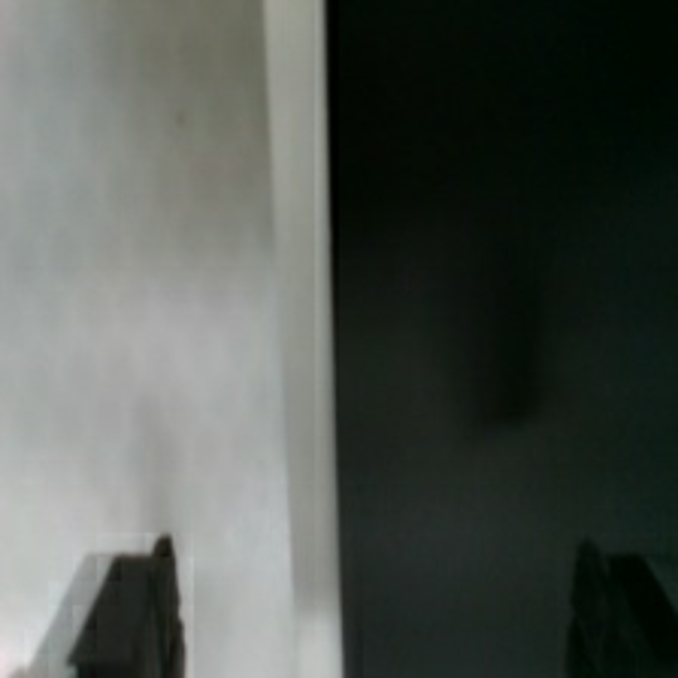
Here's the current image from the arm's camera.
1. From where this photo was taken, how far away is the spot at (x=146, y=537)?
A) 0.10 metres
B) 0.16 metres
A
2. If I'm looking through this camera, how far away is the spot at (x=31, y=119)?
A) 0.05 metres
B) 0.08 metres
B
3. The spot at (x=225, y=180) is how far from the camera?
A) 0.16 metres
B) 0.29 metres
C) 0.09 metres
C
